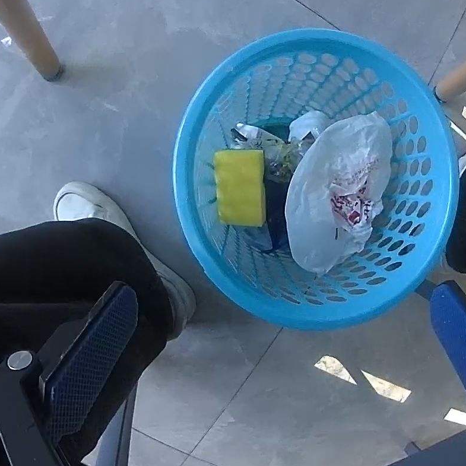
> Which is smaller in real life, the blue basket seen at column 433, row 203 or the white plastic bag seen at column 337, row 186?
the white plastic bag
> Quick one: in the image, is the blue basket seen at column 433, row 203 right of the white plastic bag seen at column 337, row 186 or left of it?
right
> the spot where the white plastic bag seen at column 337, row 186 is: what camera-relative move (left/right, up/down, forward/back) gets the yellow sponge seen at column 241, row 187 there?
10.3 cm to the right, 0.1 cm up and 3.7 cm back
